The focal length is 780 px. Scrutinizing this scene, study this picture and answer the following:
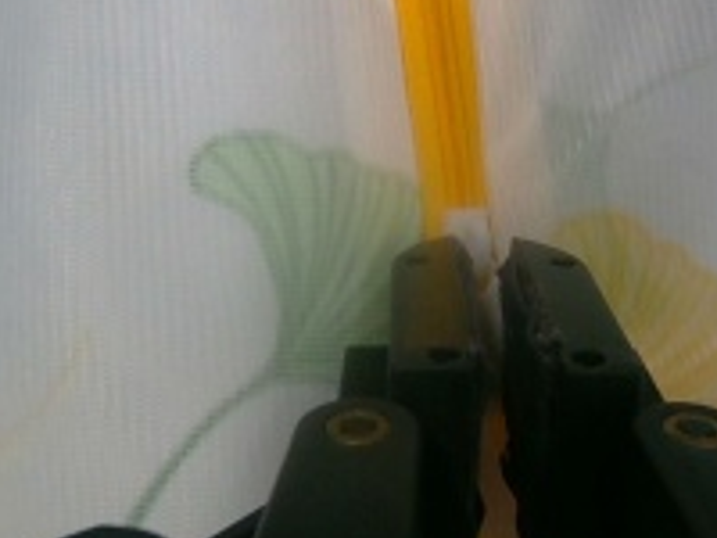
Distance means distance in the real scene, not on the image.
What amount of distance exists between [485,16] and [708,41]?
1.18 inches

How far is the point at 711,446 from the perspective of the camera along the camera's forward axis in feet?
0.213

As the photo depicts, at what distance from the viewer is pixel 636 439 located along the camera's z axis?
0.223 ft

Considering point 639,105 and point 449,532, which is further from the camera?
point 639,105

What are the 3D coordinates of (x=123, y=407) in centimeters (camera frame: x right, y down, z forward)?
(-2.9, 1.7, 10.0)

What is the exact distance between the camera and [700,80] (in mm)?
101

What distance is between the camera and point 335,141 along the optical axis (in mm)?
103

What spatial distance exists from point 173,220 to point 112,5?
2.9cm

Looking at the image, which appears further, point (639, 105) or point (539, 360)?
point (639, 105)

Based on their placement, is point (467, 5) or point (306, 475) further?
point (467, 5)

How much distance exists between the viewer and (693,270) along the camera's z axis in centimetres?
9.9

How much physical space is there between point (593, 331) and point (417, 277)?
0.071ft

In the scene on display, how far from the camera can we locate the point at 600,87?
10.3cm

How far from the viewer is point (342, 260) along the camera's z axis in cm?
10.1

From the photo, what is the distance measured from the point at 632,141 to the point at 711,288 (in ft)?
0.071

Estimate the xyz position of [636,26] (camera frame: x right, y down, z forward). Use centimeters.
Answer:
(3.7, -3.3, 10.3)

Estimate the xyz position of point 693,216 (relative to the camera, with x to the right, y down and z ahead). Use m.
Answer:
(0.044, -0.007, 0.099)

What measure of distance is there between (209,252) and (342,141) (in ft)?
0.074

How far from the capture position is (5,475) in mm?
100

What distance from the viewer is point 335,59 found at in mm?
105

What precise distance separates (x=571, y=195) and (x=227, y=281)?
1.82 inches
